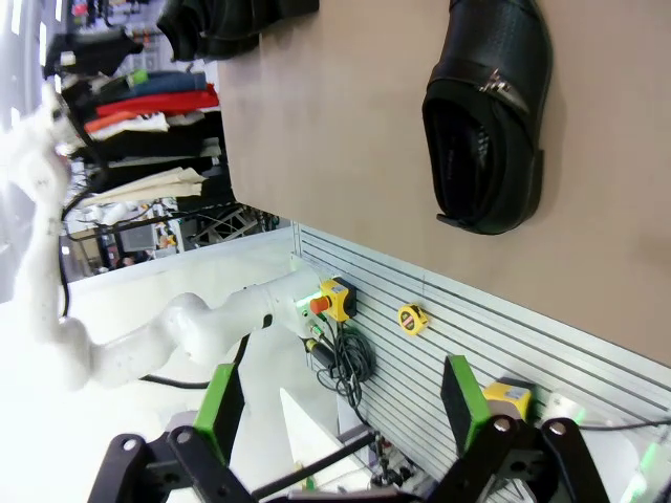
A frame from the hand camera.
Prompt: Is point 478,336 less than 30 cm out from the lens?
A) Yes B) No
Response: B

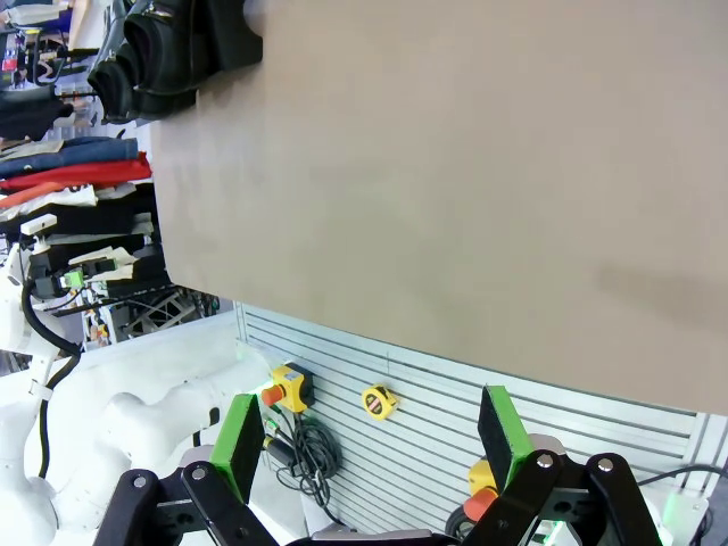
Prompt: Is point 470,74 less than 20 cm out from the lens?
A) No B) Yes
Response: A

